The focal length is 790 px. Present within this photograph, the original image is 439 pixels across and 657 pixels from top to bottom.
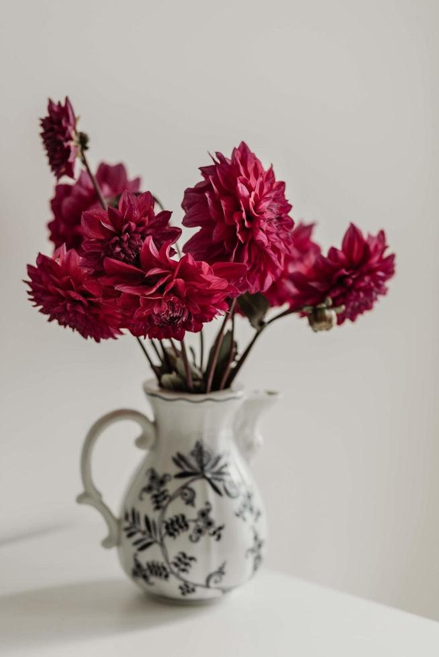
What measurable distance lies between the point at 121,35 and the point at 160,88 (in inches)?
3.3

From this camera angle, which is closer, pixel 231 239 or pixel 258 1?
pixel 231 239

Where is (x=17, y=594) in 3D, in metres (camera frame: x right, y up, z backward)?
(-0.22, -0.29, -0.88)

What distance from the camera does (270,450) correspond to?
1.27m

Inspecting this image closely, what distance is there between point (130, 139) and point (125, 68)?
0.29 ft

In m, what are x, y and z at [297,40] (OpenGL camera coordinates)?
(0.11, 0.43, -1.17)

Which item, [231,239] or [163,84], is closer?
[231,239]

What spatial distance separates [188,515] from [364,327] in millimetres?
622

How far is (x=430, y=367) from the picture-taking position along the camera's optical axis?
56.6 inches

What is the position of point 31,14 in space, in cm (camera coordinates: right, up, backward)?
(-22, 37, -92)

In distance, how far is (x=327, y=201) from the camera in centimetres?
125

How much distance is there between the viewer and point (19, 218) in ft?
3.13

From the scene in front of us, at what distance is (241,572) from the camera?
832 mm

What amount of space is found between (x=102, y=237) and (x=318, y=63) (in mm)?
697

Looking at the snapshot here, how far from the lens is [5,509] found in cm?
100

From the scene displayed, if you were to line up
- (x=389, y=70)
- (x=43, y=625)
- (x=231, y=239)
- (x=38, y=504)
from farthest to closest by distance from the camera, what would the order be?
(x=389, y=70) → (x=38, y=504) → (x=43, y=625) → (x=231, y=239)

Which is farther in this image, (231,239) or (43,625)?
(43,625)

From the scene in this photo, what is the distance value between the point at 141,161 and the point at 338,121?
0.36m

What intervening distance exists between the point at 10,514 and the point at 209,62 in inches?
25.9

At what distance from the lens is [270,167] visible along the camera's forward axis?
683 millimetres

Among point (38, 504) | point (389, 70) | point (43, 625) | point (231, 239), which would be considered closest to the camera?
point (231, 239)

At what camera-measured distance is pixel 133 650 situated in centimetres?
76

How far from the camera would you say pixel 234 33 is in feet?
3.63
